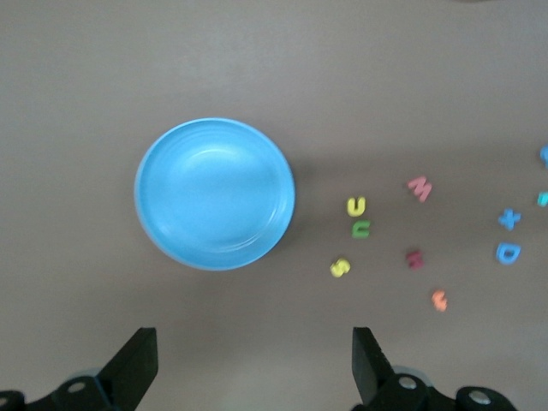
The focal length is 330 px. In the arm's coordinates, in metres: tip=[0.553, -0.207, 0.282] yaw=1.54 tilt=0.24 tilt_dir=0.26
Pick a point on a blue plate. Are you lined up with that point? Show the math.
Blue plate: pixel (214, 193)
Spot straight below the gripper: (252, 188)
Gap right in the picture ~ -0.051 m
Gap up in the picture ~ -0.005 m
Picture right, in the arm's axes = (cos(yaw), sin(yaw)) = (cos(1.54), sin(1.54)) = (0.031, 1.000)
Picture up, in the arm's axes = (-sin(yaw), cos(yaw)) = (-1.000, 0.031)
Move = gap right * picture right + gap up * picture up = -0.051 * (0.031, 1.000) + (-0.005) * (-1.000, 0.031) = (0.003, -0.051) m
New position = tip + move = (0.553, -0.207) + (0.003, -0.051) = (0.556, -0.258) m
Distance to move = sqrt(0.003**2 + (-0.051)**2) = 0.051 m
Lined up (within 0.02 m)? 0.051 >= 0.02, so no
